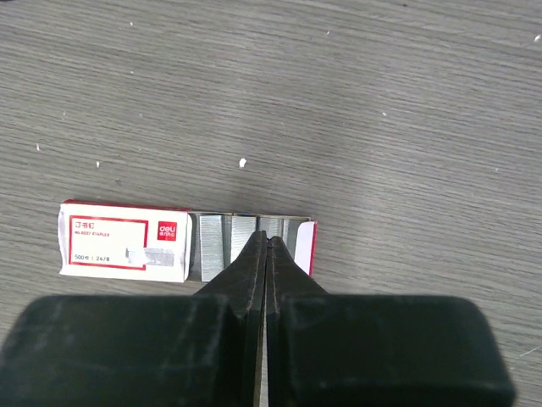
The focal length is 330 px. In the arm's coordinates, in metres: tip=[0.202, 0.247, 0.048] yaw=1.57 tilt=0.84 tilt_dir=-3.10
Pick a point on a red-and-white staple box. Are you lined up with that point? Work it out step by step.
Red-and-white staple box: pixel (128, 242)
Where the gripper would land if lowered vertically: (269, 233)
Offset right in the picture ≈ -0.073 m
Offset up in the picture ≈ -0.004 m
Picture right, in the arm's axes = (cos(yaw), sin(yaw)) = (cos(1.57), sin(1.57)) = (0.001, 1.000)
Picture up, in the arm's axes = (-sin(yaw), cos(yaw)) = (-1.000, 0.001)
Move = offset right × picture right + offset up × picture up = -0.073 × (0.001, 1.000) + (-0.004) × (-1.000, 0.001) = (0.004, -0.073) m
Goal = tip + move = (0.202, 0.247) + (0.004, -0.073) = (0.206, 0.174) m
Distance to move = √(0.004² + (-0.073)²) = 0.073 m
Lined up (within 0.02 m)? 0.073 ≥ 0.02, so no
